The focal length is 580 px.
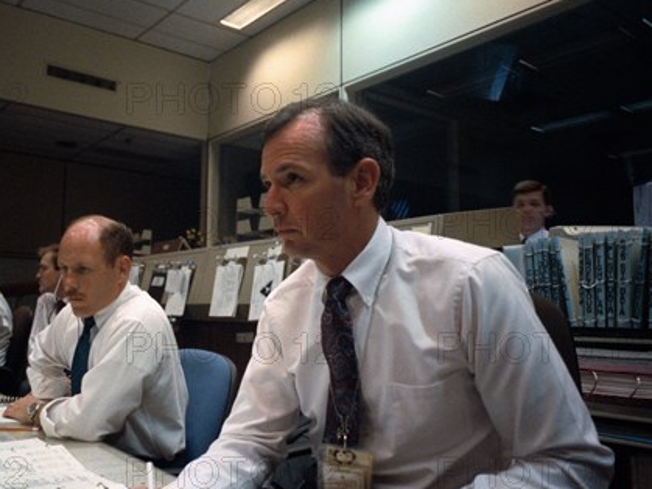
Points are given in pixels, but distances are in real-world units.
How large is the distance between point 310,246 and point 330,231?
0.16 feet

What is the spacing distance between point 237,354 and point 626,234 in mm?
1911

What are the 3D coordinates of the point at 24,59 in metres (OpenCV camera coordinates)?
(-2.22, -1.36, 4.12)

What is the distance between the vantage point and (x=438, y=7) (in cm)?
338

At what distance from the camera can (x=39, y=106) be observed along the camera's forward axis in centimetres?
418

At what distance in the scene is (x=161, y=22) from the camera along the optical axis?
14.2 feet

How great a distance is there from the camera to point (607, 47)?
12.4 feet

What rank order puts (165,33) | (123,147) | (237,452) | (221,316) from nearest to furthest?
(237,452)
(221,316)
(165,33)
(123,147)

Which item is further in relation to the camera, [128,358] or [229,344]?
[229,344]

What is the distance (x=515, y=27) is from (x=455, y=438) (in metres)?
2.66

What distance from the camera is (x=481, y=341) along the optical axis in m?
0.98

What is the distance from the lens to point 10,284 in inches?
201

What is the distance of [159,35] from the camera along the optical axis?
4.52 metres

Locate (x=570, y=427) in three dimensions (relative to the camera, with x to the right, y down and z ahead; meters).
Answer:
(0.37, 0.28, 0.92)

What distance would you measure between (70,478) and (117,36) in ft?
13.9

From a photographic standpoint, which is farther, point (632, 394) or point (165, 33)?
point (165, 33)

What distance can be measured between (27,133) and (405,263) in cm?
473

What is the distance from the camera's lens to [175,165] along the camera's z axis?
234 inches

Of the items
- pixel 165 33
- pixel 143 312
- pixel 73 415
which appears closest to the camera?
pixel 73 415

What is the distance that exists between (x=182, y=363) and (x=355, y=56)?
2.71 metres

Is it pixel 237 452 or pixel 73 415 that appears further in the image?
pixel 73 415

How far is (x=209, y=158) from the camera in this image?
5008 millimetres

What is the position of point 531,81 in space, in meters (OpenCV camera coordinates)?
(1.44, -1.14, 4.24)
